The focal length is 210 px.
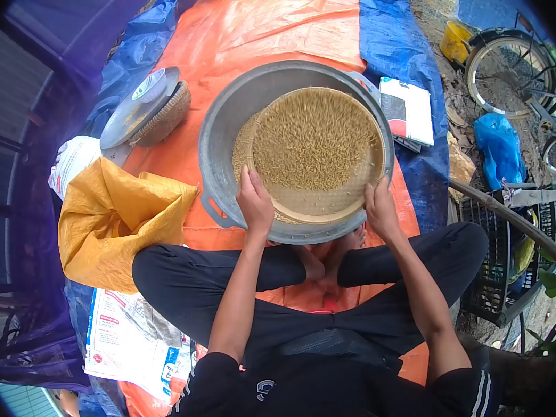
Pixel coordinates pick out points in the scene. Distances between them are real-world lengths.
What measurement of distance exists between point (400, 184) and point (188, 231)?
76.9 centimetres

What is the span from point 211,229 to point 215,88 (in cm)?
56.3

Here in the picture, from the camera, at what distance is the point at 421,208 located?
1.969 feet

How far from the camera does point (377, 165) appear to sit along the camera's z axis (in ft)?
1.29

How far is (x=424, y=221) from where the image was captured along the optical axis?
590mm

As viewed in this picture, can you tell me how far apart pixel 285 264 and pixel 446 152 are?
0.68 m

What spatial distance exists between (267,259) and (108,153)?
0.80 metres

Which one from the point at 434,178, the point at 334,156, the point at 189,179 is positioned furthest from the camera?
the point at 189,179

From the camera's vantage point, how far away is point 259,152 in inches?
15.84

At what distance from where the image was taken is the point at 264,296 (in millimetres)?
653

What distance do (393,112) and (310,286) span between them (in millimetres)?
677

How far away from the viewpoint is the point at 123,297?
685mm

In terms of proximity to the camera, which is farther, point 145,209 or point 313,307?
point 313,307

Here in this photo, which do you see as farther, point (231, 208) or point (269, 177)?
point (231, 208)

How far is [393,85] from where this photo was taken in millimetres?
642

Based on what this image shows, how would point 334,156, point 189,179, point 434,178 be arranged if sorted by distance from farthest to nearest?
point 189,179 → point 434,178 → point 334,156

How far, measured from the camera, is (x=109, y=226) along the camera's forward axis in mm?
518

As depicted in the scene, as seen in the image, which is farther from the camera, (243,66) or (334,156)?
(243,66)

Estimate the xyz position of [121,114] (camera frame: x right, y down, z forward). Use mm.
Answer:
(-782, -477, 784)

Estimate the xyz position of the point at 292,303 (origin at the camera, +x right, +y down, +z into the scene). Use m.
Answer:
(0.049, 0.308, 0.645)

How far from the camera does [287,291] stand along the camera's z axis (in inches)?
25.67

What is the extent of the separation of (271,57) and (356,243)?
2.624 ft

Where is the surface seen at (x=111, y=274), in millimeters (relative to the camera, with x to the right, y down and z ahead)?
(-378, 152, 362)
